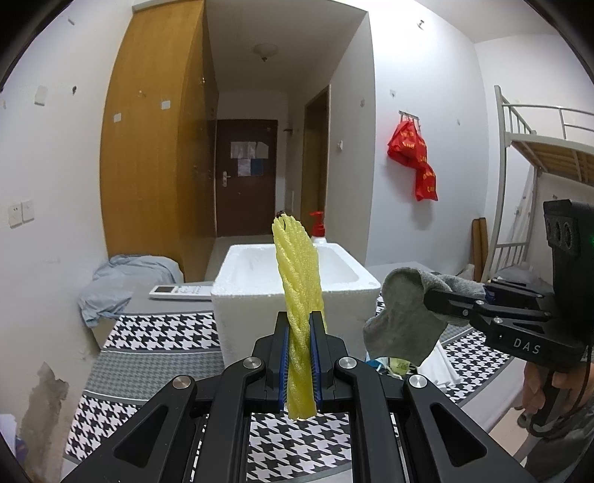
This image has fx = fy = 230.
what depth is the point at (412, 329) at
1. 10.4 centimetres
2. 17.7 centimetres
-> 2
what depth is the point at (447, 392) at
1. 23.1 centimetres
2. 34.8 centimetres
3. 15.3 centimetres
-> 1
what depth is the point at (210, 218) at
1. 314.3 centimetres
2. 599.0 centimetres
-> 1
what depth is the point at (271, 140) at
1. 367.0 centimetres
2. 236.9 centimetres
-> 1
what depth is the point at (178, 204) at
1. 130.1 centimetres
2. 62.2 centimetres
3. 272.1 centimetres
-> 1
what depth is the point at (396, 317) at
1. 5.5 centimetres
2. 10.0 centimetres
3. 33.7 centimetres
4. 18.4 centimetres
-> 4
